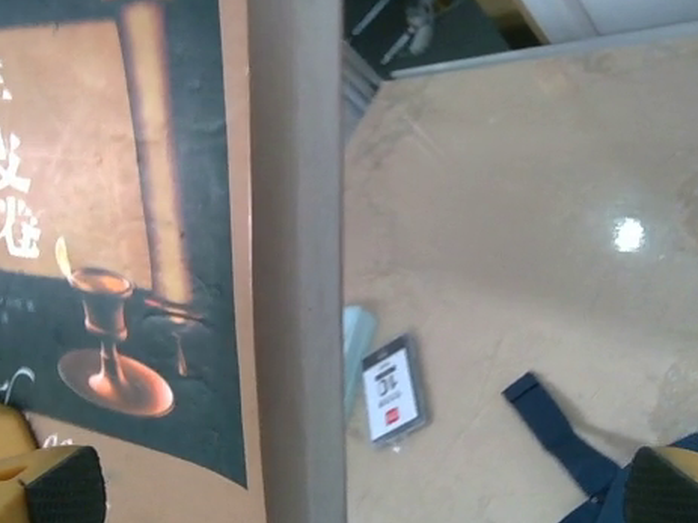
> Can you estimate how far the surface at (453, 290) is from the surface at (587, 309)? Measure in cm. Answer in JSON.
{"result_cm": 12.4}
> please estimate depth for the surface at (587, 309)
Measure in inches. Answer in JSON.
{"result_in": 16.0}
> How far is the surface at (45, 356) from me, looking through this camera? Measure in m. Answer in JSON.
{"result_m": 0.158}
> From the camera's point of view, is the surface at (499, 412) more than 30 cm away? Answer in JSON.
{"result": true}
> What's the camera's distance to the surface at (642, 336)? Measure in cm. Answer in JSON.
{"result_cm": 36.8}
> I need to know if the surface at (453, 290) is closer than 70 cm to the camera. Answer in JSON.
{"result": true}
